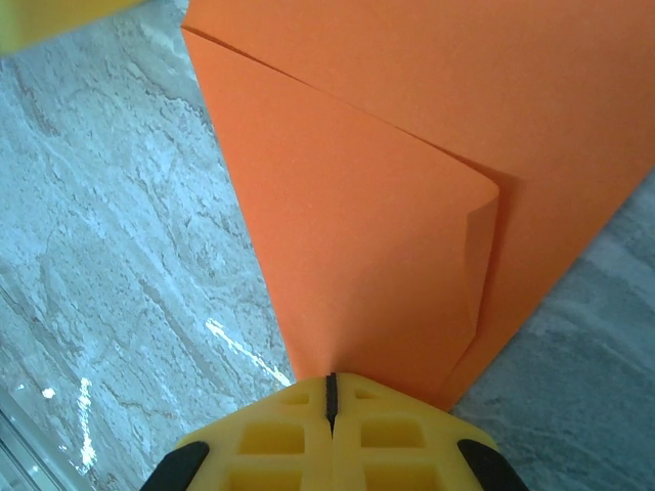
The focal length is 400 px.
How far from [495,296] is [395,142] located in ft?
0.105

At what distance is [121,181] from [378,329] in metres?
0.091

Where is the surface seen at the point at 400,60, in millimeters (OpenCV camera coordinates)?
(12, -31, 67)

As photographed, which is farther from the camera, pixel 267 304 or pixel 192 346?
pixel 192 346

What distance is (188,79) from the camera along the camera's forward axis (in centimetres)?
9.7

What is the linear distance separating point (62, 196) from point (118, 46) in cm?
6.3

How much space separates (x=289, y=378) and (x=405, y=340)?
0.038 m

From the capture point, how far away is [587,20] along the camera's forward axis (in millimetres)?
54

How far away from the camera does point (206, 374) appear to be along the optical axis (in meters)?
0.122

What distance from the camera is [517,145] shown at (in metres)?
0.061

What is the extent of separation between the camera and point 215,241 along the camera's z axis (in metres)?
0.106

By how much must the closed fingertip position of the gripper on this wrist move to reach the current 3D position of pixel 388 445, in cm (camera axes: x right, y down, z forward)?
(1.0, 0.1, -2.1)

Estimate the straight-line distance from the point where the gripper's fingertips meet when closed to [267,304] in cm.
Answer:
2.8

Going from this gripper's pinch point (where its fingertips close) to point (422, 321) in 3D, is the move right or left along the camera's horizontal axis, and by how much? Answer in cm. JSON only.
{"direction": "right", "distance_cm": 1.7}

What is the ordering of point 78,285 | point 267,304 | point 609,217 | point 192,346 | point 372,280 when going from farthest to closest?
point 78,285 → point 192,346 → point 267,304 → point 372,280 → point 609,217

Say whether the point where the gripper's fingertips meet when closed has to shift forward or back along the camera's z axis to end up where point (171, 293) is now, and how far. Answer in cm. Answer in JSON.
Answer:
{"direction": "forward", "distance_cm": 2.8}

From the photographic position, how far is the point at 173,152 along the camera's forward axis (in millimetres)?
106

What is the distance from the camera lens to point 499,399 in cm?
7.5

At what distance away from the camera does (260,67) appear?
83 mm

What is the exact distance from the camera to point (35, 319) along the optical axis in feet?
0.595

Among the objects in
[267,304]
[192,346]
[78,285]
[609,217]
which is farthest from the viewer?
[78,285]

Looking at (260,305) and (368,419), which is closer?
(368,419)

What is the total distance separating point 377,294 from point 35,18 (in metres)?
0.083

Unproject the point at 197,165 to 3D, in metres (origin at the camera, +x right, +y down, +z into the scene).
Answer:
(-0.034, -0.021, 0.103)

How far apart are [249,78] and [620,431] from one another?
0.312 ft

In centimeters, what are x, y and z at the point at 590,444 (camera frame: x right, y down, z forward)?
(4.5, 3.4, 6.8)
